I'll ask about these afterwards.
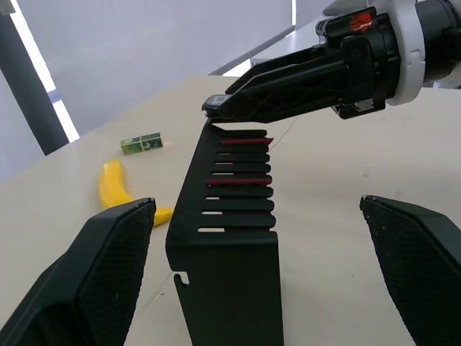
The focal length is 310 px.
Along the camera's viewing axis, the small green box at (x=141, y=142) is 535 mm out.
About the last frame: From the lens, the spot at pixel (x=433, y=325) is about 68 mm away.
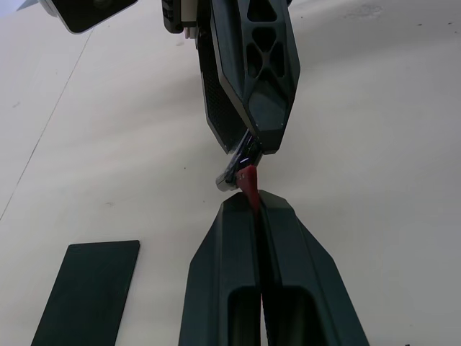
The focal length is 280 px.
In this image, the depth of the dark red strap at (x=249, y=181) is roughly 83 mm.
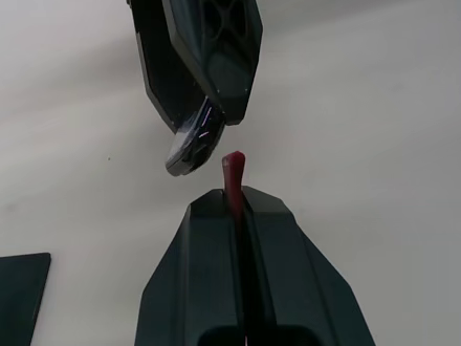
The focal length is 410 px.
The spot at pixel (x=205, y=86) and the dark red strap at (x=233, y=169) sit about 29 mm from each other.
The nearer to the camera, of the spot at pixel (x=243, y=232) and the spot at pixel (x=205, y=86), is the spot at pixel (x=243, y=232).
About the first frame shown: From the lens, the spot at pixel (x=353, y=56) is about 161 mm away.
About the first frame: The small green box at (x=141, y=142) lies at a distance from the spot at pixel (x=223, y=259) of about 447 mm.
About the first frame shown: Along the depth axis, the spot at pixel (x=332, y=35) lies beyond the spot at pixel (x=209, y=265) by 48 mm.
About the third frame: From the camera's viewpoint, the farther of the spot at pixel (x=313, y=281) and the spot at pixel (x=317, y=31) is the spot at pixel (x=317, y=31).
